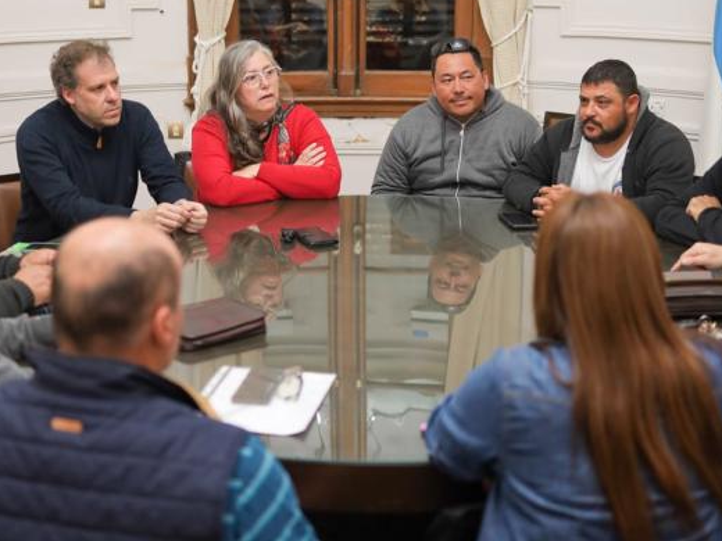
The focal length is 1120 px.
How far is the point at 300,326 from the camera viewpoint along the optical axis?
2.47 meters

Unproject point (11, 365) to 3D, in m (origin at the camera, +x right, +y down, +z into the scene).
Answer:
(-0.58, 0.16, 1.87)

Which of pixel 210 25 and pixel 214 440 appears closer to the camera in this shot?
pixel 214 440

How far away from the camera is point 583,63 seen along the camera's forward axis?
5584 millimetres

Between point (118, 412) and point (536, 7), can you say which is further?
point (536, 7)

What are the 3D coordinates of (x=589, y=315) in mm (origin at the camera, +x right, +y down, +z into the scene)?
(320, 63, 1574)

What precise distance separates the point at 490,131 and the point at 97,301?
8.86ft

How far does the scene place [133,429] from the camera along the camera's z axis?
1390mm

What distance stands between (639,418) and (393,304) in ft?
3.74

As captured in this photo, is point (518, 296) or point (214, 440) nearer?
point (214, 440)

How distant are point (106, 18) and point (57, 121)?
212cm

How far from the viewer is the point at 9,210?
3732 mm

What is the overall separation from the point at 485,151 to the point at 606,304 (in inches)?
97.0

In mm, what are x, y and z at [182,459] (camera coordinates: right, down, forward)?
(-216, 230, 1368)

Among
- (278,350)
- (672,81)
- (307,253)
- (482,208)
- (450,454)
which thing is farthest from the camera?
(672,81)

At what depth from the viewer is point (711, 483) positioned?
1.57 metres

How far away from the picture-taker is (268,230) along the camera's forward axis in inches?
131

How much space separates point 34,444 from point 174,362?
2.63 feet

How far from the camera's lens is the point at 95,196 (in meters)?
3.71

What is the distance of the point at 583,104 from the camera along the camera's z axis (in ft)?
11.7

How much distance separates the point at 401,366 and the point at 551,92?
375 centimetres

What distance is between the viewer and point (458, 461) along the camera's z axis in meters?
1.72

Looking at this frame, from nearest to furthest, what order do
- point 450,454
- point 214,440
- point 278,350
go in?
point 214,440
point 450,454
point 278,350
